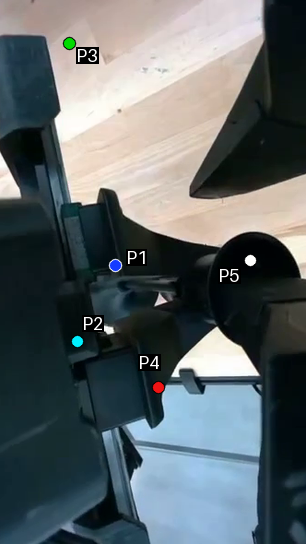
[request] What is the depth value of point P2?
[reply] I'd estimate 9.4 cm.
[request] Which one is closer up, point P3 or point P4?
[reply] The closer one is point P4.
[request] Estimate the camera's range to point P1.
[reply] 10.3 cm or so.
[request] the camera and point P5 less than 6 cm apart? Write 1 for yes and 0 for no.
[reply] 0
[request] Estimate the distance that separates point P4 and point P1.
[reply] Somewhere around 4.3 cm.
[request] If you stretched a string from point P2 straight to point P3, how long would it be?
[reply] My estimate is 35.2 cm.
